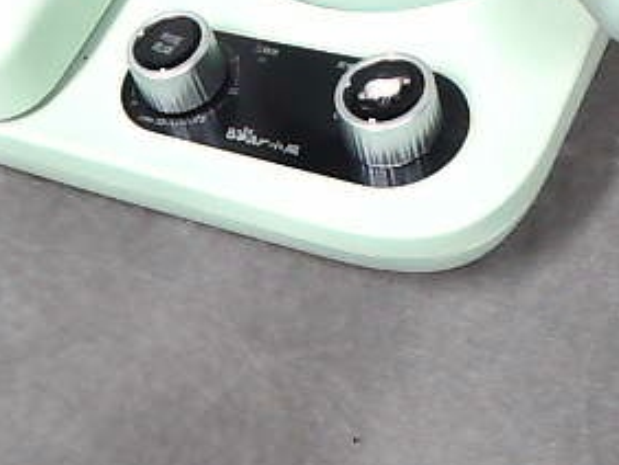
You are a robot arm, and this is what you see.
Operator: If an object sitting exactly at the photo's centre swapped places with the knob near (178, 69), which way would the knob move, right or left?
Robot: right
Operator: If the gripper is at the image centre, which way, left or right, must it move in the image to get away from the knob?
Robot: right
